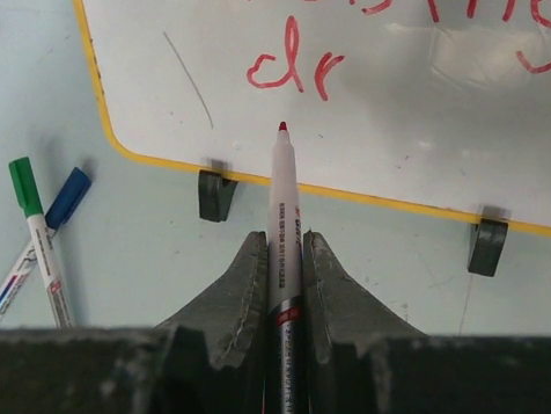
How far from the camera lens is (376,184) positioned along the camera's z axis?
26.7cm

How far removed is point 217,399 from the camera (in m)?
0.051

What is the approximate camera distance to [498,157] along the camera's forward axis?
0.237 m

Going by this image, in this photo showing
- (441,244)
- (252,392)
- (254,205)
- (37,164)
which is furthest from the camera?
(37,164)

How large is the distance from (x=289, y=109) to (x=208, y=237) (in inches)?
3.84

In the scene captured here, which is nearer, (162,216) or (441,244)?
(441,244)

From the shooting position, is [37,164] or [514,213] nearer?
[514,213]

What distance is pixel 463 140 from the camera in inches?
9.36

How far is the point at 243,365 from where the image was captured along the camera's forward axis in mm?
68

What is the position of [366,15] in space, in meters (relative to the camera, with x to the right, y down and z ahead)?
(0.041, -0.086, 0.218)

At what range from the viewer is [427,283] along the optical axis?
0.273m

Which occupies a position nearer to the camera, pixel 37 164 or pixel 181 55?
pixel 181 55

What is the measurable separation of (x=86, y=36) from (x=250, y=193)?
12.7cm

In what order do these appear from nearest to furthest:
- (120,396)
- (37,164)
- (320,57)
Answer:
(120,396) < (320,57) < (37,164)

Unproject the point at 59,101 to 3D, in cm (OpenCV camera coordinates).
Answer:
(-15.5, -7.6, 35.8)

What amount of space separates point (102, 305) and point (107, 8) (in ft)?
0.567

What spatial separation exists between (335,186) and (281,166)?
115 mm

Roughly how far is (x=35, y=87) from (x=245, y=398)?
1.179ft

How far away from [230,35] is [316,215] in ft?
0.371

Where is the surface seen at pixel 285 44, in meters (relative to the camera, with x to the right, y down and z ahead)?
(0.005, -0.078, 0.237)

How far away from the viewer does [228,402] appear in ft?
0.185

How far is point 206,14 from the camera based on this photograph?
0.240 meters

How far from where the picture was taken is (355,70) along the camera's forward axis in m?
0.235
